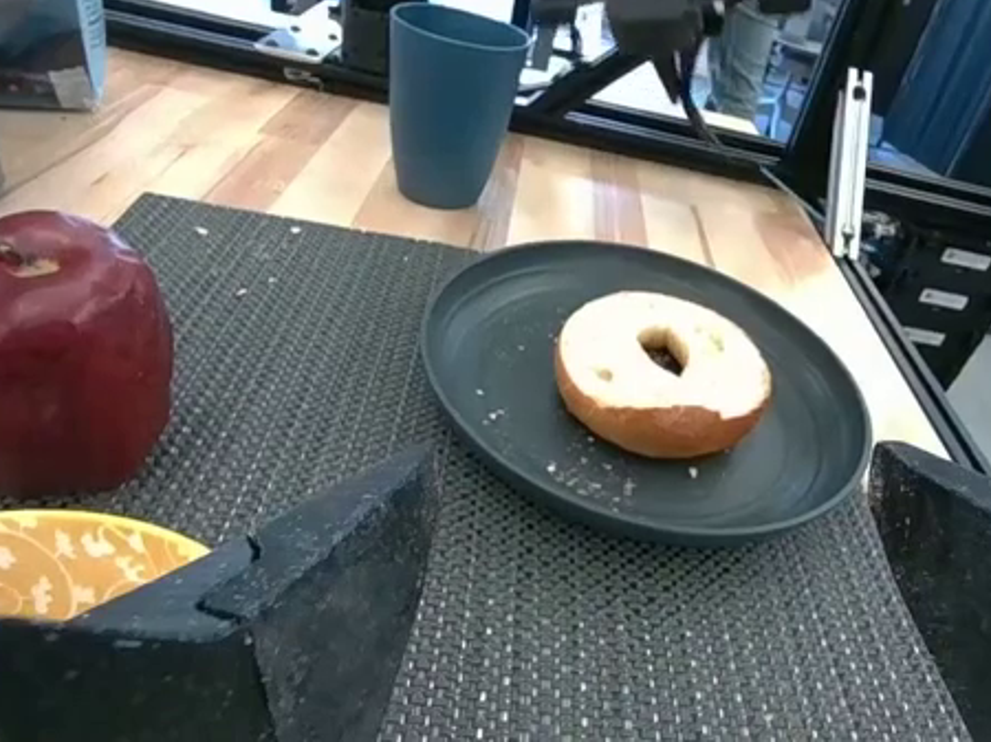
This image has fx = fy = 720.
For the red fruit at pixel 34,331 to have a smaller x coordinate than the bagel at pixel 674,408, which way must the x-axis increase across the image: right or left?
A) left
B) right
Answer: B)
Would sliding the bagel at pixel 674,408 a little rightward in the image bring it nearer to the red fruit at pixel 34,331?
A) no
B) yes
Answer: A)
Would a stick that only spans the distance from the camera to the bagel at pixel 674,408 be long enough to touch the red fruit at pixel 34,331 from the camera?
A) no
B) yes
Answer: B)
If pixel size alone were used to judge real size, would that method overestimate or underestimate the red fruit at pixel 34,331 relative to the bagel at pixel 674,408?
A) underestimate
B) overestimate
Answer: B)
